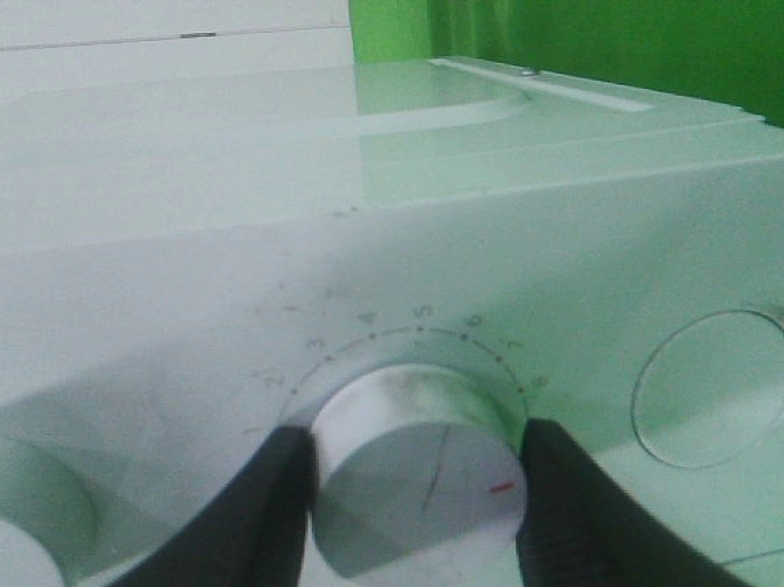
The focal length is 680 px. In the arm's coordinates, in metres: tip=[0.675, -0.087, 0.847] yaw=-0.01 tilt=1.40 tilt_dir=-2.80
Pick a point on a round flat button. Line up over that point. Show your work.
Round flat button: pixel (713, 387)
Going straight down, the gripper lands at: (406, 480)
Gap right in the picture: about -0.009 m, ignoring height (the point only appears right of the landing spot because of the viewpoint)
Gap up in the picture: about 0.003 m
Picture right, in the arm's axes = (cos(yaw), sin(yaw)) = (cos(-0.01), sin(-0.01)) = (1.000, -0.010)
Picture up, in the arm's axes = (-sin(yaw), cos(yaw)) = (0.010, 1.000)
Move = gap right * picture right + gap up * picture up = -0.009 * (1.000, -0.010) + 0.003 * (0.010, 1.000) = (-0.009, 0.003) m
Target = tip + move = (0.675, -0.087) + (-0.009, 0.003) = (0.666, -0.084) m
Distance to move = sqrt((-0.009)^2 + 0.003^2) = 0.009 m
Lined up before moving (within 0.02 m)? 0.009 < 0.02, so yes
